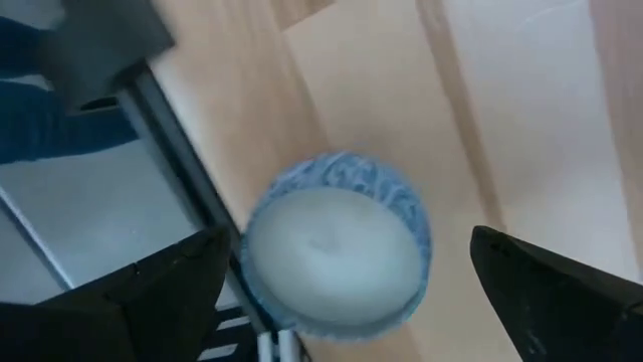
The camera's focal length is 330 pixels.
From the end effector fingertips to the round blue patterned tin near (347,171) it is 0.03 m.
